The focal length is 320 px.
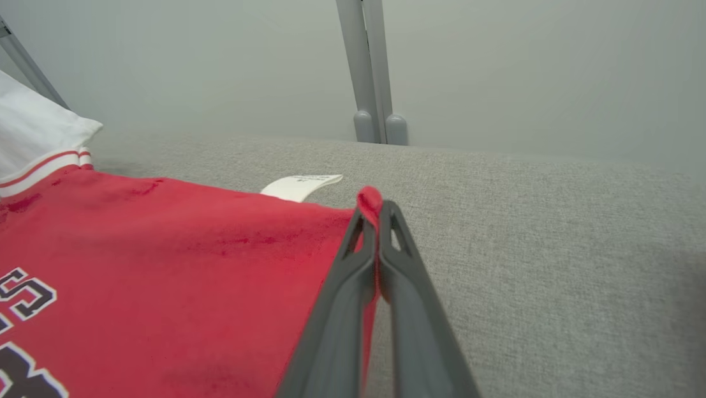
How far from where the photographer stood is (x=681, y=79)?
1.214 feet

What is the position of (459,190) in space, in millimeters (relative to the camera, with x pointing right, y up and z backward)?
(77, 6, -227)

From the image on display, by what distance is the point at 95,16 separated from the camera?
710mm

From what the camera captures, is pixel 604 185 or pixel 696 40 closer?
pixel 604 185

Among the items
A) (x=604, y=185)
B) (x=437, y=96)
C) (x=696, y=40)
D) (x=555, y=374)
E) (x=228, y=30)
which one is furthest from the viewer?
(x=228, y=30)

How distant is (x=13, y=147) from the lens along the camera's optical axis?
9.97 inches

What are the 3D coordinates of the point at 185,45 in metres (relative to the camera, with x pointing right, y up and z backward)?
(-0.360, 0.329, -0.671)

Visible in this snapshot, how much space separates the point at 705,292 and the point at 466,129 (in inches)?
17.18

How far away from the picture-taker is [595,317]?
0.143 meters

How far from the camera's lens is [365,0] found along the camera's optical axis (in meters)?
0.470

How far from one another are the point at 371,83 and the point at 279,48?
0.623 feet

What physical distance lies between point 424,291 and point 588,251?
0.153 m

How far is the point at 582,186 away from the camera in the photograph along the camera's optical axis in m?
0.212

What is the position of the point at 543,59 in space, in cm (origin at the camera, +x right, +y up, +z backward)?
(26.8, 19.6, -42.2)

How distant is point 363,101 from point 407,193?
413mm

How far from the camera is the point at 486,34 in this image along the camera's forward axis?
43.0 centimetres

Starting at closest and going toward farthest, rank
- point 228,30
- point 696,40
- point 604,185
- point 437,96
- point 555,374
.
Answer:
1. point 555,374
2. point 604,185
3. point 696,40
4. point 437,96
5. point 228,30

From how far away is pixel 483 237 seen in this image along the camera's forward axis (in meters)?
0.190

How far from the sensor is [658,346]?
0.425 ft

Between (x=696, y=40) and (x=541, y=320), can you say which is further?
(x=696, y=40)

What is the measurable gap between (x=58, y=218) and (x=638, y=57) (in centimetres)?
63.4

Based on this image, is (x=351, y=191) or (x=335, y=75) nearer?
(x=351, y=191)

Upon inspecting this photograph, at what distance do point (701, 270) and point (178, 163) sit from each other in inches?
15.72
